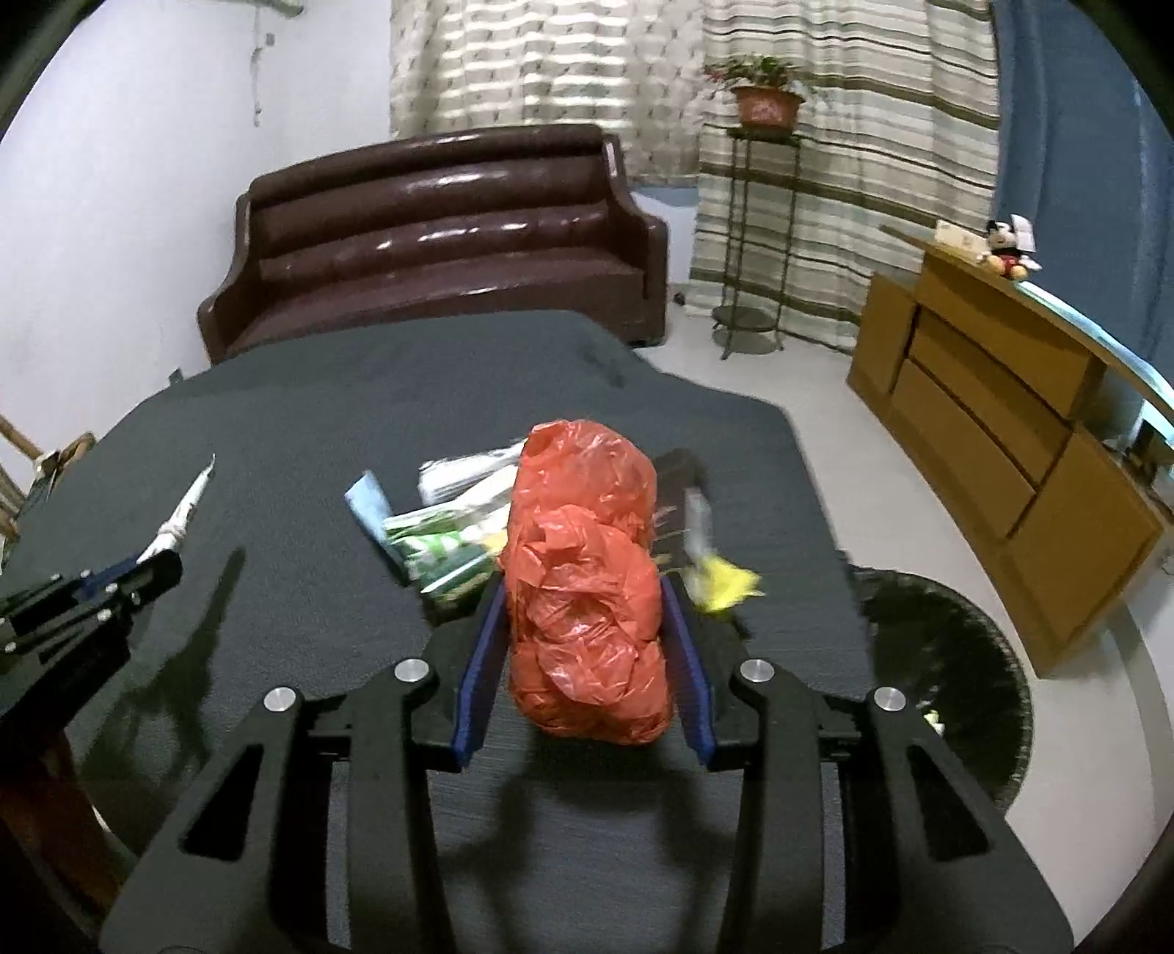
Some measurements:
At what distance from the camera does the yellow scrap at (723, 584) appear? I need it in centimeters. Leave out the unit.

16.6

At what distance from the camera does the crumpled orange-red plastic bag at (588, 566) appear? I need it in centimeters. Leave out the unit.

10.6

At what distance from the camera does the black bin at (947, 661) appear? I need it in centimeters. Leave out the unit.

28.7

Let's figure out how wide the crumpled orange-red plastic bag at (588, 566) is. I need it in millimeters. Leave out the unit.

38

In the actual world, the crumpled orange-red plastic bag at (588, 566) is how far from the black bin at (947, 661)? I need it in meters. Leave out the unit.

0.397

